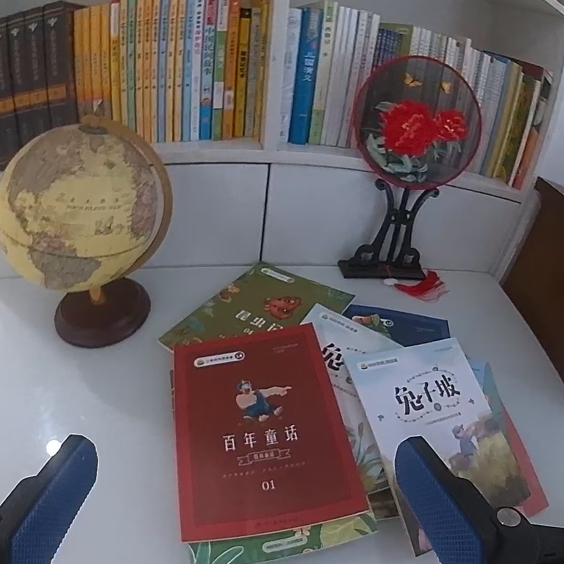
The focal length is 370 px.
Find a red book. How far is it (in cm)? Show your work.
Location: (261, 427)
Edge pixels: (175, 446), (342, 420)
Size in pixels = sqrt((342 - 175)^2 + (446 - 420)^2) = 169 px
Physical size ≈ 16.1 cm
Depth = focal length * physical size / size in pixels = 370 * 16.1 / 169 = 35.2 cm
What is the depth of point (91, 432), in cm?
35.2
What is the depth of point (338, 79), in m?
0.401
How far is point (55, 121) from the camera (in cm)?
37.5
